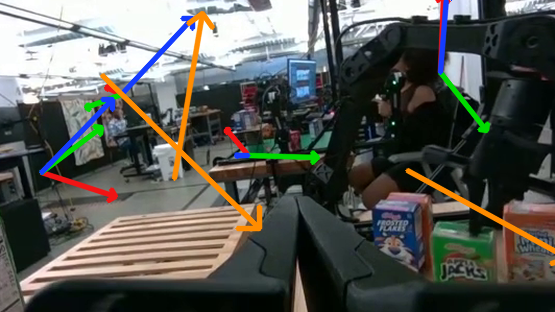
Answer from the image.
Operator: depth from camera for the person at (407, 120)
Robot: Roughly 73.4 inches.
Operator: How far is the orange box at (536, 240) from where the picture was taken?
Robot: Roughly 19.4 inches.
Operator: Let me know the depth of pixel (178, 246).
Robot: Roughly 17.2 inches.
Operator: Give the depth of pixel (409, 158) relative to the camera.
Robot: Roughly 69.4 inches.
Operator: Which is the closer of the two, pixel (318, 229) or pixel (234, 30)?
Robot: Pixel (318, 229).
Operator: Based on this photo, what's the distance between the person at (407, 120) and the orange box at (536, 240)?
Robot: Roughly 56.9 inches.
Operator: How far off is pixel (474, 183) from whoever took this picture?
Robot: Roughly 17.7 inches.
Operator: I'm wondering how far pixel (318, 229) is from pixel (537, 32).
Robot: Roughly 17.6 inches.
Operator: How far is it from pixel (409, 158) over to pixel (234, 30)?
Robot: Roughly 166.2 inches.
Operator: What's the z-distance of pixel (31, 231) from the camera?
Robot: Roughly 124.8 inches.
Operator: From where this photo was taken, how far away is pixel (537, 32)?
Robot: Roughly 15.2 inches.
